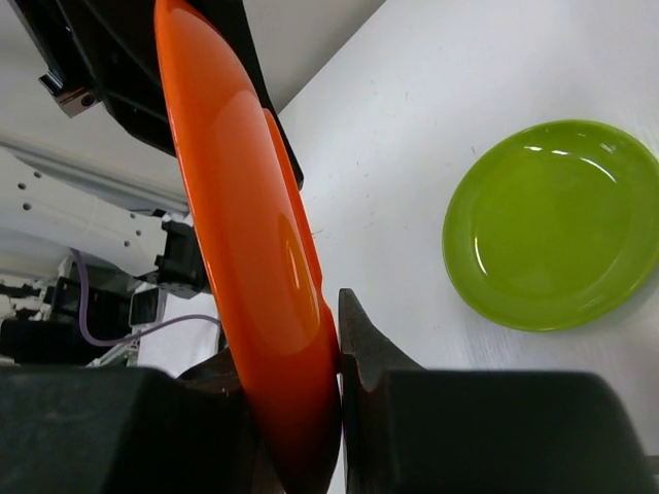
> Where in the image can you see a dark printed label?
Not in this picture
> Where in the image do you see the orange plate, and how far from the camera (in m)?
[247, 257], 0.071 m
